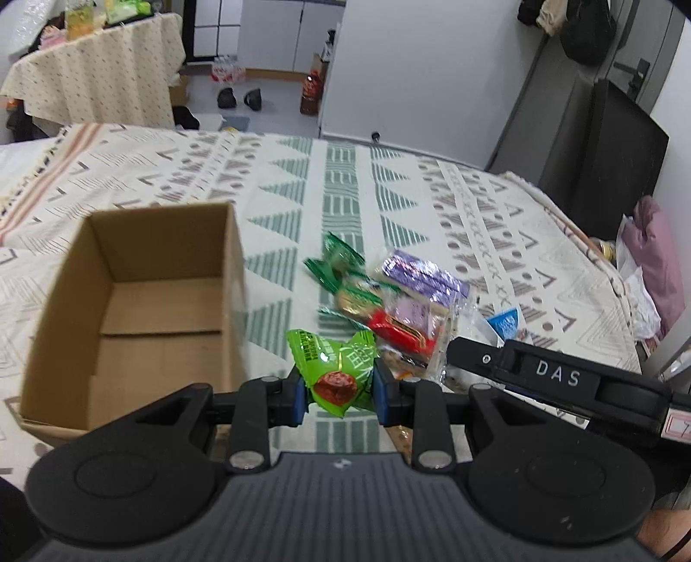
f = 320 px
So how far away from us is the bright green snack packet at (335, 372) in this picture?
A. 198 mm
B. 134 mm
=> B
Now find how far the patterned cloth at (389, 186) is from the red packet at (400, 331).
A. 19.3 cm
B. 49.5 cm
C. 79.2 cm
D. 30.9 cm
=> D
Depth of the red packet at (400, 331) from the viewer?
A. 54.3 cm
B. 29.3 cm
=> B
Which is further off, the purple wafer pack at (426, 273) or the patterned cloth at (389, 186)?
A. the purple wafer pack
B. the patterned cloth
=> B
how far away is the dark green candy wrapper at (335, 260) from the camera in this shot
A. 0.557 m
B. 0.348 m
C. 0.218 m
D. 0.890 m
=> B
